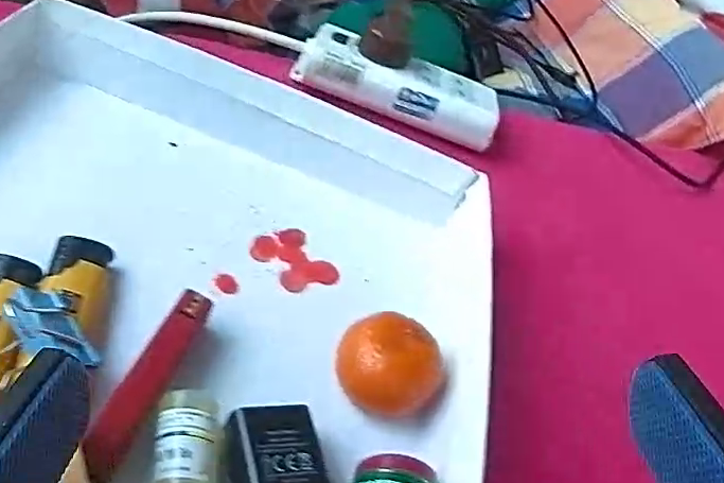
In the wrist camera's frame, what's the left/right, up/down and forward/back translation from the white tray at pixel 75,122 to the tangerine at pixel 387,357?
right 5.9 in, down 3.6 in, back 2.8 in

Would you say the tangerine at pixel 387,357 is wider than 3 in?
nope

